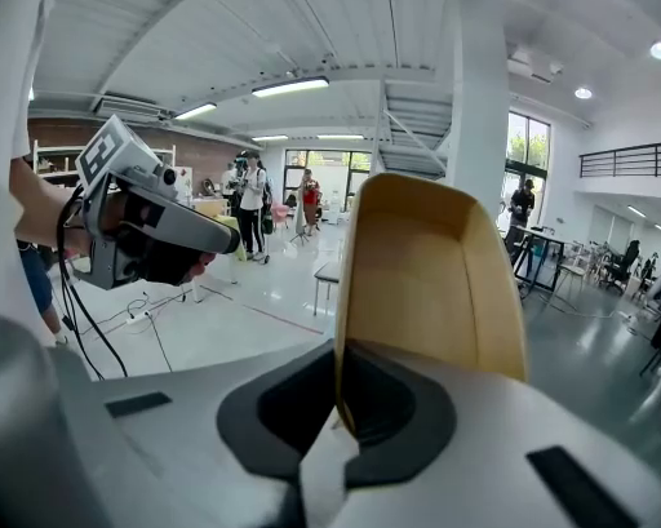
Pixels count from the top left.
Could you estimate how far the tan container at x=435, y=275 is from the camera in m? Approximately 0.147 m
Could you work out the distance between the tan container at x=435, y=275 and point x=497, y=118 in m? Approximately 1.050 m
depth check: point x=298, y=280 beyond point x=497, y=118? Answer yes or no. Yes
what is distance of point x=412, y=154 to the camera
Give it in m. Approximately 1.126 m
